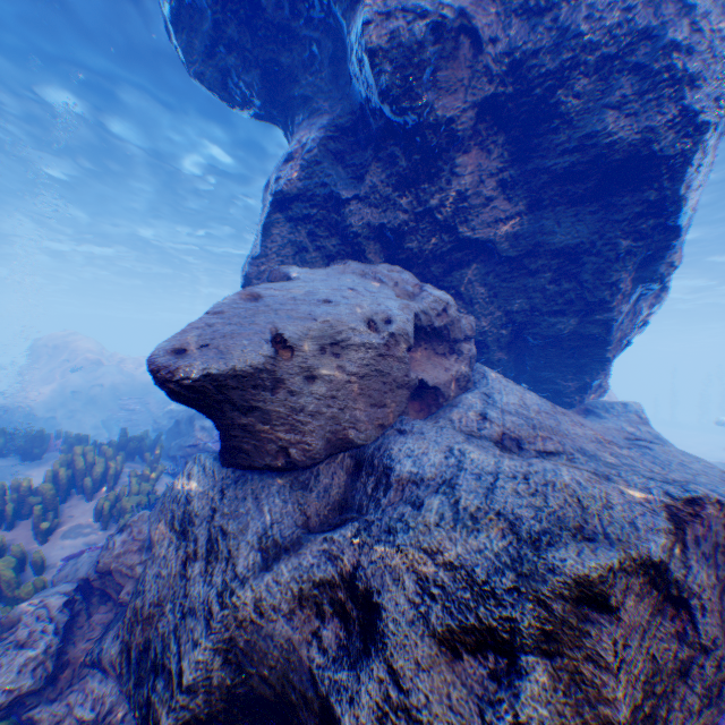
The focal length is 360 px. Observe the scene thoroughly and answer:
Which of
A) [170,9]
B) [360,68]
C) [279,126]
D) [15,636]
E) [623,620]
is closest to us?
[623,620]

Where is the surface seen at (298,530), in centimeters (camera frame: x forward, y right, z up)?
(273, -48, -127)

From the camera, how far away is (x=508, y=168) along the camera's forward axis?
4840mm

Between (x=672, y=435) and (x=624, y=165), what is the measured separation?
40.1m

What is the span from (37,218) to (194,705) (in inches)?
1208

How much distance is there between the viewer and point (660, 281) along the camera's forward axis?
5113 millimetres

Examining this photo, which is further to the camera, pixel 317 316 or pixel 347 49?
pixel 347 49

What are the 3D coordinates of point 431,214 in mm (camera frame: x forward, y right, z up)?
(4977, 941, 2030)

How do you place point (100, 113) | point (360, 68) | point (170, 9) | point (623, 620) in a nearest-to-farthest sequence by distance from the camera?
point (623, 620), point (360, 68), point (170, 9), point (100, 113)

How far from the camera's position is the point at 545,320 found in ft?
18.6

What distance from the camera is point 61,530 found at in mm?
5859

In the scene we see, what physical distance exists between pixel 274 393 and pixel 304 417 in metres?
0.34

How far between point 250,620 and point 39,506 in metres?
5.52

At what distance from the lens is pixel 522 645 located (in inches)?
70.1

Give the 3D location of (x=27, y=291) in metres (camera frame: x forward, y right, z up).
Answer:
(49.31, -45.54, 9.63)

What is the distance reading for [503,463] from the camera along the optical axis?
2609mm

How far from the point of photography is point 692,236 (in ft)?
66.2

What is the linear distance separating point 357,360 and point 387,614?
2.02 metres

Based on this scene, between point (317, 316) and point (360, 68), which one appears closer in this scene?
point (317, 316)

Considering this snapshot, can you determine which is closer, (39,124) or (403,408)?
(403,408)

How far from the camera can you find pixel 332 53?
17.1ft

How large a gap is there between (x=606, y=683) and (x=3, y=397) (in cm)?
2644

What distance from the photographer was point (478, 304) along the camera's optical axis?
5.79m
